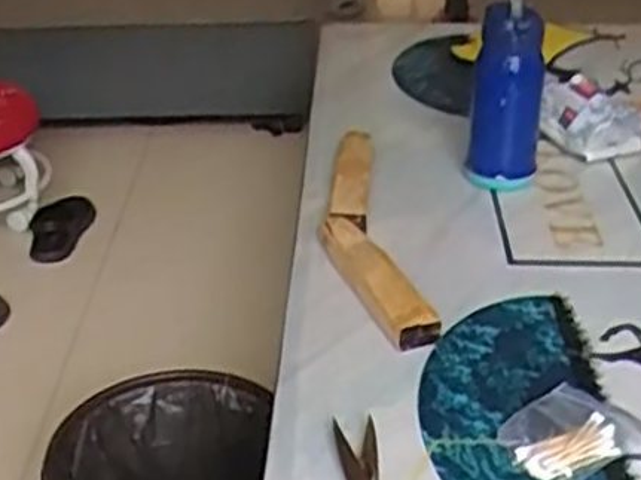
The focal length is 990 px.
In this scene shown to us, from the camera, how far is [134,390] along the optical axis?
1.03 meters

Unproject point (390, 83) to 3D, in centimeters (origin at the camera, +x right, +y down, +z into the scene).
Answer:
(9.9, -22.0, 140.0)

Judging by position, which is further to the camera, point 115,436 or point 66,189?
point 66,189

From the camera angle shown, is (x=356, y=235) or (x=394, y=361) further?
(x=356, y=235)

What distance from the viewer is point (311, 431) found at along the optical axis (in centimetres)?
77.8

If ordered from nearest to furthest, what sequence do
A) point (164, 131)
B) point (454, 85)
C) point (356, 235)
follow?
1. point (356, 235)
2. point (454, 85)
3. point (164, 131)

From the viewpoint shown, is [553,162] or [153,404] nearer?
[153,404]

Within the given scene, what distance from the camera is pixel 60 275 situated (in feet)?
5.90

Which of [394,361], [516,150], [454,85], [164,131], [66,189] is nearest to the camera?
[394,361]

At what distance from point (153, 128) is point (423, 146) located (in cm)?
109.8

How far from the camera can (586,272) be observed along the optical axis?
3.316ft

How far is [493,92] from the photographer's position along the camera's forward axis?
112.0 cm

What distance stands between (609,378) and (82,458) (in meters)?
0.51

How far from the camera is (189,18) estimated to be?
1994mm

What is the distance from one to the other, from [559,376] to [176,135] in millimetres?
1518

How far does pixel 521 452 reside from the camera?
2.455 feet

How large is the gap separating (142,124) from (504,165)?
4.087 ft

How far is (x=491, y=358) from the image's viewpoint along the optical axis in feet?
2.84

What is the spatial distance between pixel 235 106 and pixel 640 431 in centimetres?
164.3

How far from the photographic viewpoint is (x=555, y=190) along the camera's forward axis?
3.815 feet

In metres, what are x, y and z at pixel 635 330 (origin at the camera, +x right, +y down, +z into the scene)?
(0.286, 0.082, 0.902)

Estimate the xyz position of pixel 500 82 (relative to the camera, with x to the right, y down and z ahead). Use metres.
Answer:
(0.201, -0.176, 1.109)

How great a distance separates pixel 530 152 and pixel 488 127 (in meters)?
0.07
